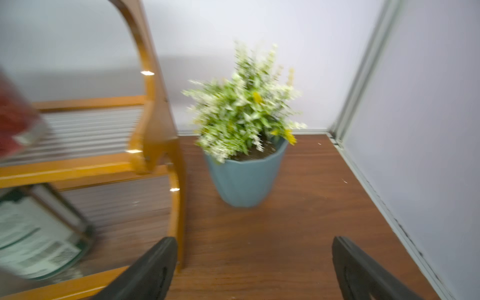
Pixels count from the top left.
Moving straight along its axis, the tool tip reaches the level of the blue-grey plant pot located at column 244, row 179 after 13.8 cm.
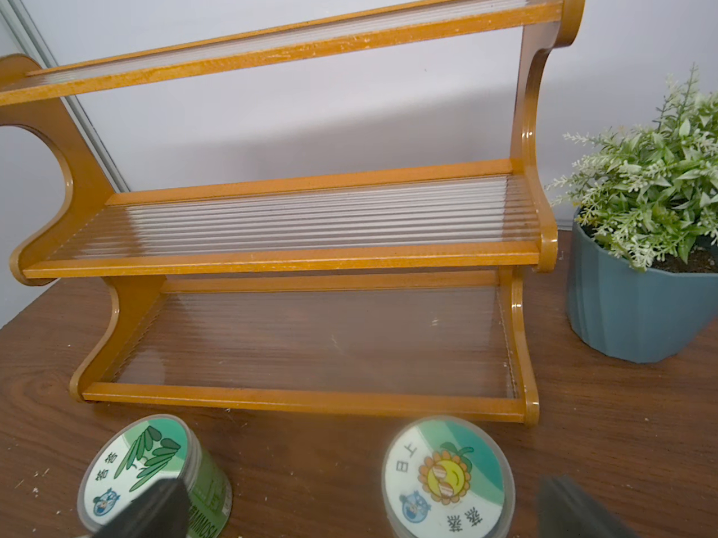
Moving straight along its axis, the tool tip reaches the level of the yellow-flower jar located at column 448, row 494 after 9.8 cm.
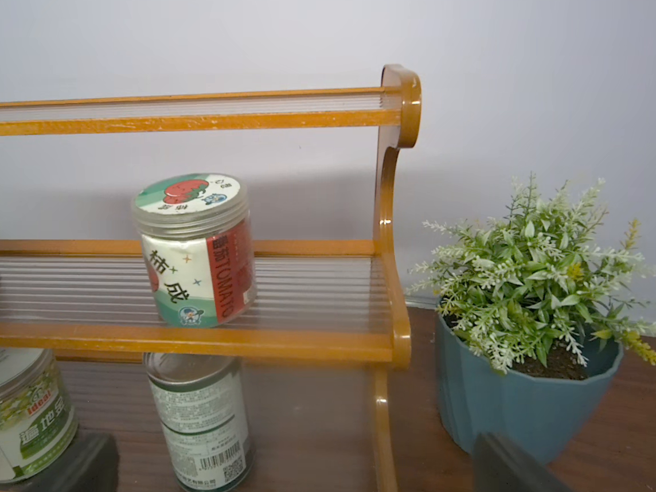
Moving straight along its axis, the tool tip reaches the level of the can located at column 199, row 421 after 13.5 cm.
